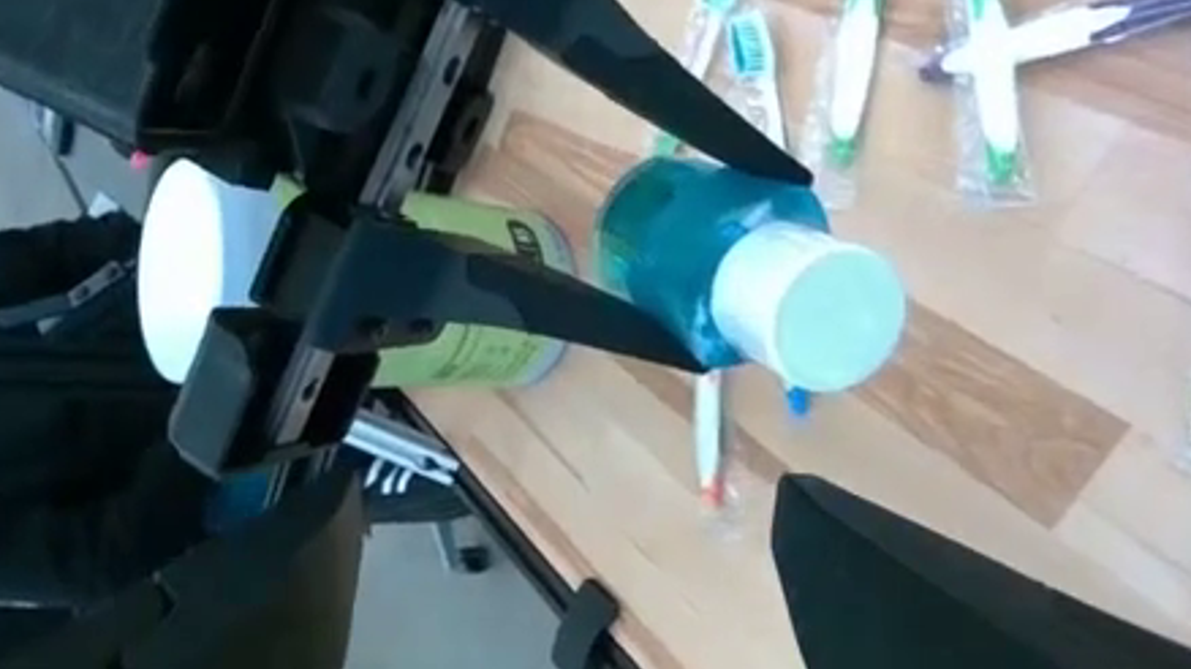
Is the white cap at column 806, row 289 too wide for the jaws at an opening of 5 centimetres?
nope
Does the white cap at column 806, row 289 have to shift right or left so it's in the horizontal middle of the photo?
left
